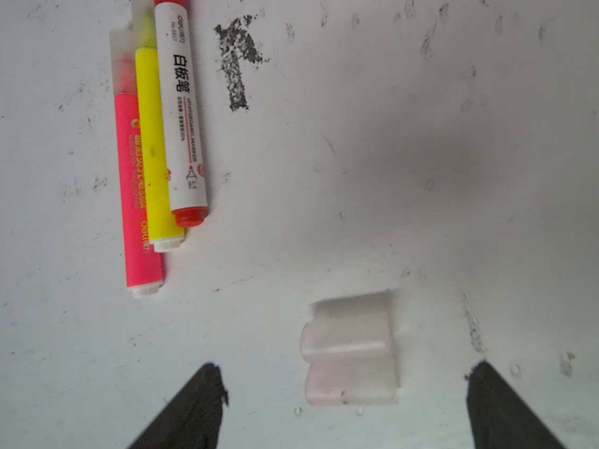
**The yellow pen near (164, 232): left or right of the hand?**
Confirmed: left.

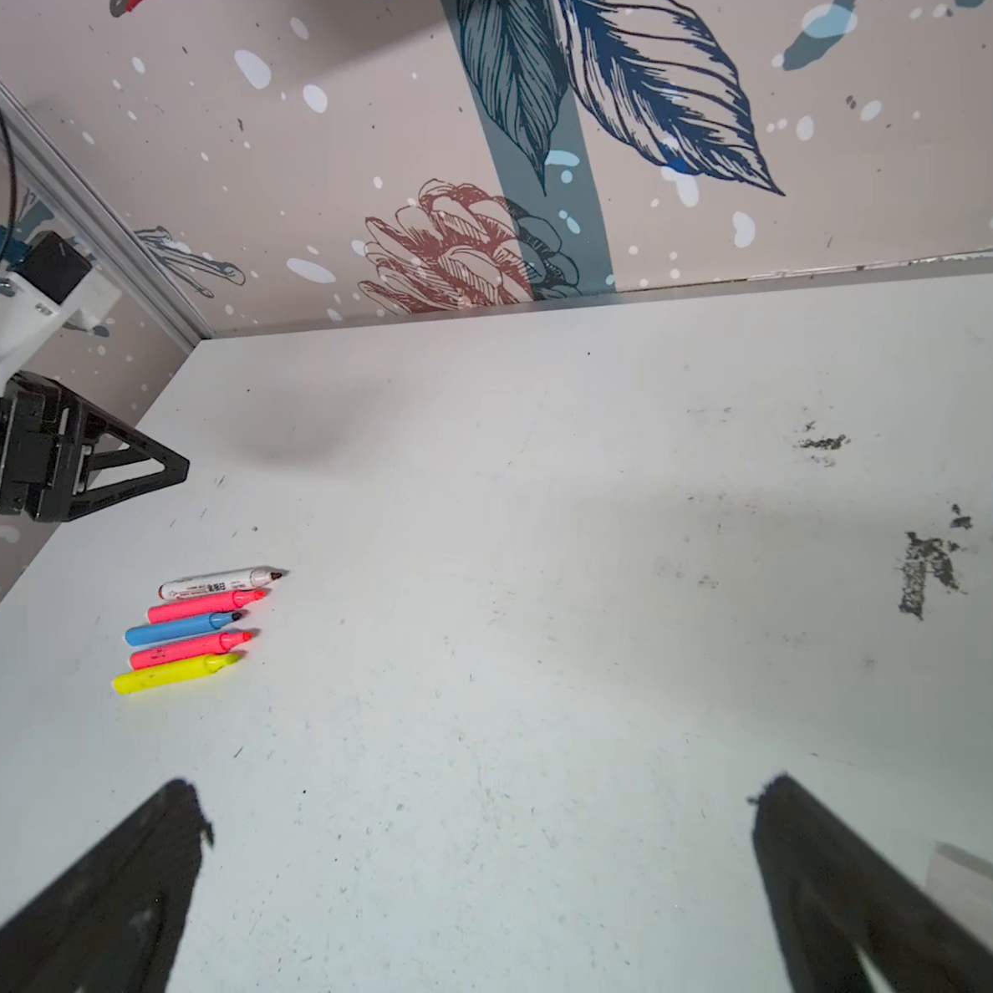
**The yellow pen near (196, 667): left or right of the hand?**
Confirmed: left.

